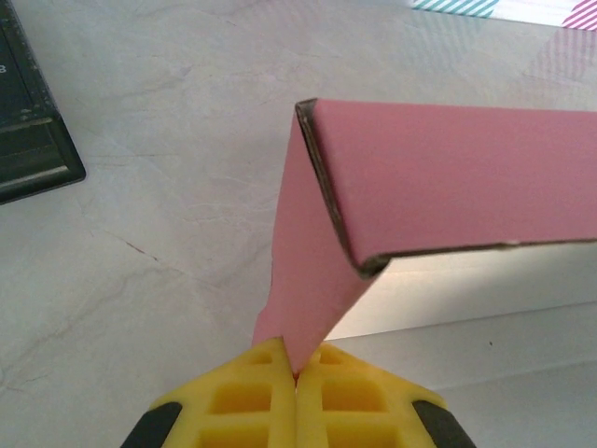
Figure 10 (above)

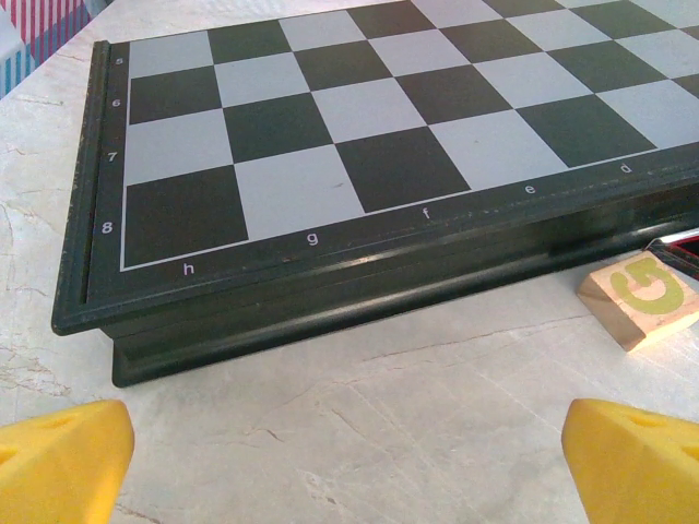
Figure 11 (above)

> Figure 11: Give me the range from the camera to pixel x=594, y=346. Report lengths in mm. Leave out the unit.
158
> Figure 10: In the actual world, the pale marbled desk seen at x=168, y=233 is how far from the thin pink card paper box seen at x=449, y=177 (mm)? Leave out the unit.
146
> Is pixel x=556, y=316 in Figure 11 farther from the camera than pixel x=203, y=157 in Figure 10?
No
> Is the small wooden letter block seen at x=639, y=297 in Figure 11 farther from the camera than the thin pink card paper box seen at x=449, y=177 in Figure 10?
Yes
